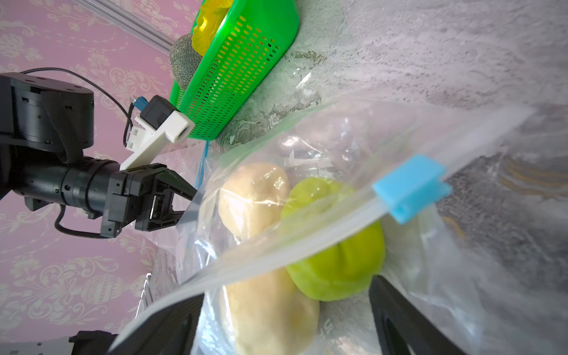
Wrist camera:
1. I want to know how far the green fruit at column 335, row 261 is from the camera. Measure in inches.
About 4.4 in from the camera.
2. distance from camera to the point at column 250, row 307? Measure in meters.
Estimated at 0.128 m.
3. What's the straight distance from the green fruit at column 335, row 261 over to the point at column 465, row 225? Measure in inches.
2.9 in
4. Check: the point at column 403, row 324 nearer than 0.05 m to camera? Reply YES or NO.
NO.
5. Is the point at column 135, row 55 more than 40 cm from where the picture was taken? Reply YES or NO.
YES.
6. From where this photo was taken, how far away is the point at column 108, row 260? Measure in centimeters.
Roughly 60.8 cm from the viewpoint.
